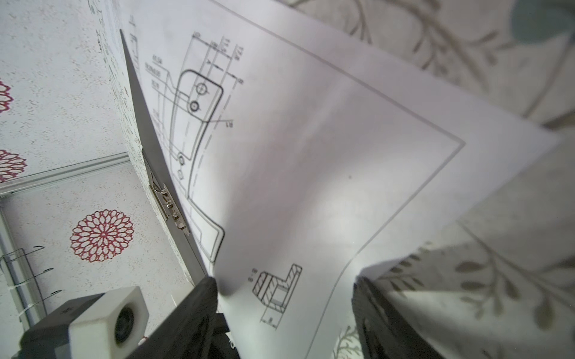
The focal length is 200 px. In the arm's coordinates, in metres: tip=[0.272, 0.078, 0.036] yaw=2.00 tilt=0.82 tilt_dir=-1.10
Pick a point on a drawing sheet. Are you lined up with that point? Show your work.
Drawing sheet: pixel (346, 163)
Spot straight below the gripper: (318, 256)
Gap right in the image ≈ 0.009 m
Gap up in the image ≈ 0.055 m
Image right, in the arm's axes = (cos(yaw), sin(yaw)) = (cos(2.00), sin(2.00)) = (-0.416, 0.909)
Image up, in the arm's axes = (-sin(yaw), cos(yaw)) = (-0.909, -0.416)
Move = gap right × image right + gap up × image up = 0.009 × (-0.416, 0.909) + 0.055 × (-0.909, -0.416) = (-0.054, -0.015) m
Goal = tip + move = (0.272, 0.078) + (-0.054, -0.015) = (0.218, 0.063) m
Length of the move = √((-0.054)² + (-0.015)²) = 0.056 m
Lined up (within 0.02 m)? 0.056 ≥ 0.02, so no
